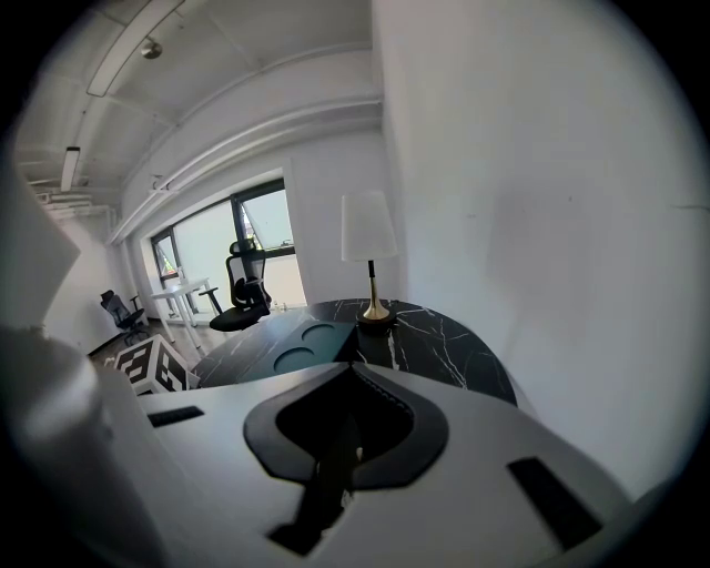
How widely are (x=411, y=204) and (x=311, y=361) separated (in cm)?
94.9

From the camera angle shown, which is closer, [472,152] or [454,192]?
[472,152]

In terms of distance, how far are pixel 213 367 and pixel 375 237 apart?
1.903ft

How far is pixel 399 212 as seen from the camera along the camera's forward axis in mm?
1252

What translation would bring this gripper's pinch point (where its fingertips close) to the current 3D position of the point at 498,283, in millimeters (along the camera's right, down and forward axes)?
(303, -51, 181)

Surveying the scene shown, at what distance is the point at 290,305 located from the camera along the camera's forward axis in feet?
7.738

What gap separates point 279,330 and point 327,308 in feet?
0.693

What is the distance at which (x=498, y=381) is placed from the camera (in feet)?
0.775

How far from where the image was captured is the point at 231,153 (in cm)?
123.3

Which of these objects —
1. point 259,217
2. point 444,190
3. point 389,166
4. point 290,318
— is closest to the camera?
point 444,190

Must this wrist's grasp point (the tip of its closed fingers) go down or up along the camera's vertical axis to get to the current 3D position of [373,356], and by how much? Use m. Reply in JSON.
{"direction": "down", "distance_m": 0.125}

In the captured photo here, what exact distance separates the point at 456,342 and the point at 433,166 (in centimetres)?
58.9

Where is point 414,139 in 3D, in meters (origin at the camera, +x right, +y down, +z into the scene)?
(0.266, -0.659, 0.610)

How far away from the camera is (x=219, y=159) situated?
1.240m

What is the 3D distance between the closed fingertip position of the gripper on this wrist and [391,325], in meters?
0.407

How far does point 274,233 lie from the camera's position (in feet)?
6.899

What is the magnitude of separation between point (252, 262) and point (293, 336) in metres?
1.820

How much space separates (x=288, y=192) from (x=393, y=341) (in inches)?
70.07

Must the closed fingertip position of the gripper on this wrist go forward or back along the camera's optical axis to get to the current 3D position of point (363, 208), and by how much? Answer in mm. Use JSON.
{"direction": "forward", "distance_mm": 286}

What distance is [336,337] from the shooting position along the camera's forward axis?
1.169 ft

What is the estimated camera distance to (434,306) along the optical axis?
71.5 cm

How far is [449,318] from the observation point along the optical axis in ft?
1.562

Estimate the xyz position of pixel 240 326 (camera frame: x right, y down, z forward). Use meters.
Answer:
(-1.061, 0.405, 1.329)

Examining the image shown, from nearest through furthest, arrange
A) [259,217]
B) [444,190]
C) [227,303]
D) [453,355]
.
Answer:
1. [453,355]
2. [444,190]
3. [259,217]
4. [227,303]

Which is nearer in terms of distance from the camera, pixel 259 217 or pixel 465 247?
pixel 465 247

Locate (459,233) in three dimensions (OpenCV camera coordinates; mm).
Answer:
(297, -141, 427)
